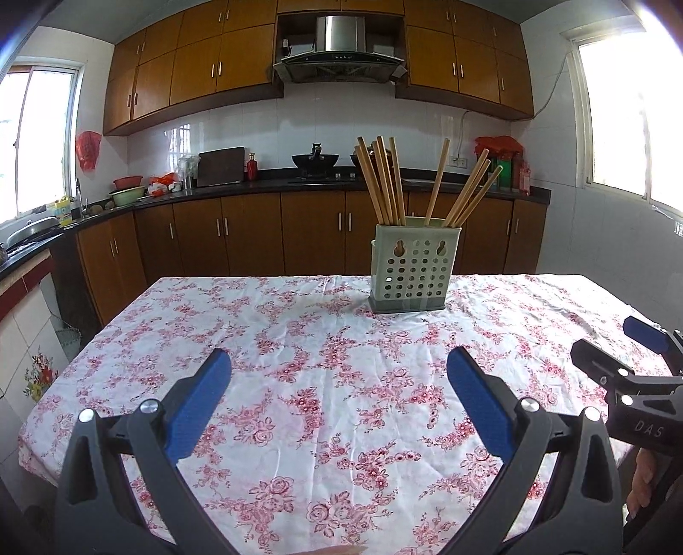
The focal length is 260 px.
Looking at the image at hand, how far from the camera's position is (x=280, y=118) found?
5.715 ft

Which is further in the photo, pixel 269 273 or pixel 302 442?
pixel 269 273

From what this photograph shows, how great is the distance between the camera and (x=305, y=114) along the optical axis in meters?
1.737

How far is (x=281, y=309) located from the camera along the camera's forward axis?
1.387 feet

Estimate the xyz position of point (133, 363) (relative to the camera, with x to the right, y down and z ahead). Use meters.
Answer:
(-0.285, 0.117, 0.264)

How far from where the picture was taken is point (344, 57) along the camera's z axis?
1.213 metres

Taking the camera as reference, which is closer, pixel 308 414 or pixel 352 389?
pixel 308 414

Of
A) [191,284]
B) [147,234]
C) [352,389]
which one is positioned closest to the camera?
[352,389]

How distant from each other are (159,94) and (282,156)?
118.1cm

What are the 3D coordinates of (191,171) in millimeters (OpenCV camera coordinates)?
(-1217, -875, 1774)

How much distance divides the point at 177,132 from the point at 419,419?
2.550 m

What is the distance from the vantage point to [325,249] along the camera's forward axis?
62.28 inches

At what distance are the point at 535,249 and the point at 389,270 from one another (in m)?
1.895

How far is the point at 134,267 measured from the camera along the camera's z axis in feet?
4.822

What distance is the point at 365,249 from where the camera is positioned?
62.65 inches

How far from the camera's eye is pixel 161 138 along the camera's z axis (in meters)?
1.719

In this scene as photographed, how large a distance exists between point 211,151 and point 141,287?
1198 millimetres
